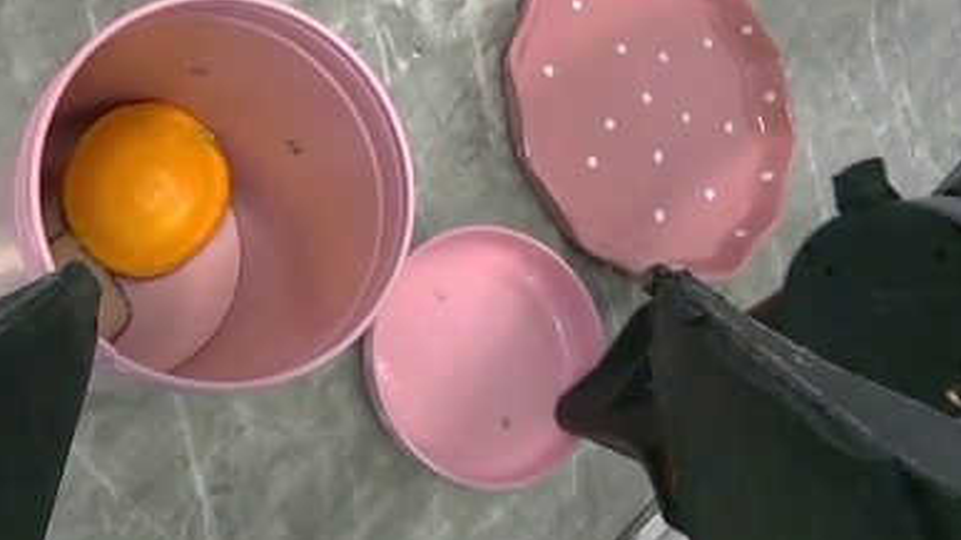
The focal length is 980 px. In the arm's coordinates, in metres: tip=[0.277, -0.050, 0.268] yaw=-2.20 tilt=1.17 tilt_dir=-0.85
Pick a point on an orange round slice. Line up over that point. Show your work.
Orange round slice: at (145, 187)
Where the gripper would land: (81, 366)
Offset right in the image: about 0.006 m
Offset up in the image: about 0.059 m
Image right, in the arm's axes = (cos(yaw), sin(yaw)) = (cos(-2.20), sin(-2.20)) = (-0.589, -0.808)
Image up, in the arm's axes = (-sin(yaw), cos(yaw)) = (0.808, -0.589)
Move = offset right * image right + offset up * image up = 0.006 * (-0.589, -0.808) + 0.059 * (0.808, -0.589) = (0.044, -0.040) m
New position = tip + move = (0.277, -0.050) + (0.044, -0.040) = (0.321, -0.090) m
Distance to move = sqrt(0.044^2 + (-0.040)^2) = 0.059 m
Lined up already (within 0.02 m)? 0.059 >= 0.02, so no
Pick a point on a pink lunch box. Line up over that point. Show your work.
Pink lunch box: at (327, 165)
Where the gripper would land: (81, 366)
Offset right in the image: about 0.052 m
Offset up in the image: about 0.060 m
Image right, in the arm's axes = (cos(yaw), sin(yaw)) = (cos(-2.20), sin(-2.20)) = (-0.589, -0.808)
Image up, in the arm's axes = (-sin(yaw), cos(yaw)) = (0.808, -0.589)
Move = offset right * image right + offset up * image up = 0.052 * (-0.589, -0.808) + 0.060 * (0.808, -0.589) = (0.018, -0.077) m
New position = tip + move = (0.277, -0.050) + (0.018, -0.077) = (0.295, -0.127) m
Distance to move = sqrt(0.018^2 + (-0.077)^2) = 0.079 m
Lined up already (within 0.02 m)? 0.079 >= 0.02, so no
